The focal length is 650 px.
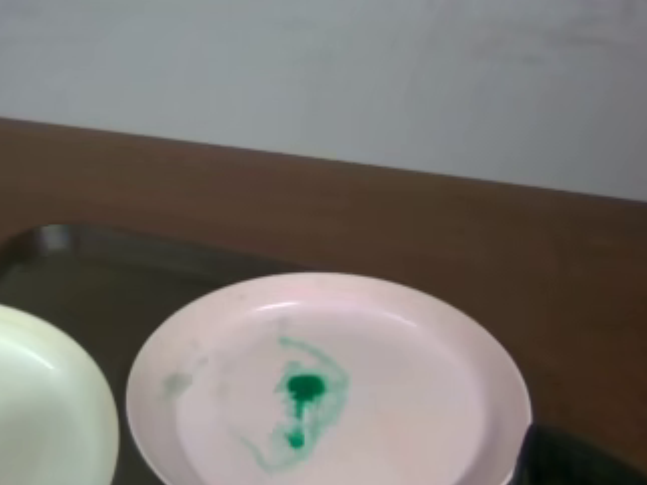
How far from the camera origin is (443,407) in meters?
0.345

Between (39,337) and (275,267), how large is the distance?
0.591 ft

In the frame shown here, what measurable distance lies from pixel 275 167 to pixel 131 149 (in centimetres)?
14.2

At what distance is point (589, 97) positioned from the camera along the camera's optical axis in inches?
23.03

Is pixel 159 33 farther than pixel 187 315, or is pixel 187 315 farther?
pixel 159 33

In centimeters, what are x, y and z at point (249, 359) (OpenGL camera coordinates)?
(-4.2, -6.5, -36.1)

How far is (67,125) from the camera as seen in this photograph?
64.8 cm

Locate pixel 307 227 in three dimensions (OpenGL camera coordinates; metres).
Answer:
(-0.014, 0.012, -0.518)

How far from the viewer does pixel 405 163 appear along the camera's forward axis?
63.1 centimetres

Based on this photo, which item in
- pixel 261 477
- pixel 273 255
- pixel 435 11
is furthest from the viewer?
pixel 435 11

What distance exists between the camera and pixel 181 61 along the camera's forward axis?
60.4 centimetres

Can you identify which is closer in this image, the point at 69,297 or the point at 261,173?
the point at 69,297

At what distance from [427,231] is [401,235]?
24mm

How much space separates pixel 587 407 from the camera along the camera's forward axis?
37.9 cm

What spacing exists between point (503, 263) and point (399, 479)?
234mm

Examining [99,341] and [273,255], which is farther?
[273,255]

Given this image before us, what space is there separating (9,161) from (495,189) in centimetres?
44.3

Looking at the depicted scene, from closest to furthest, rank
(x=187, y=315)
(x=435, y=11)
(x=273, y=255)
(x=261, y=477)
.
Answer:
1. (x=261, y=477)
2. (x=187, y=315)
3. (x=273, y=255)
4. (x=435, y=11)

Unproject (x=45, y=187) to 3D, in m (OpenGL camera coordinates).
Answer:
(-0.238, 0.047, -0.525)

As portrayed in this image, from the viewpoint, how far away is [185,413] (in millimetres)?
322

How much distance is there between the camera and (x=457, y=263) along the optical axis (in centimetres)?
49.5

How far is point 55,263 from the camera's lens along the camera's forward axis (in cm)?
43.0

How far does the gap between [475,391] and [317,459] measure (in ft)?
0.299
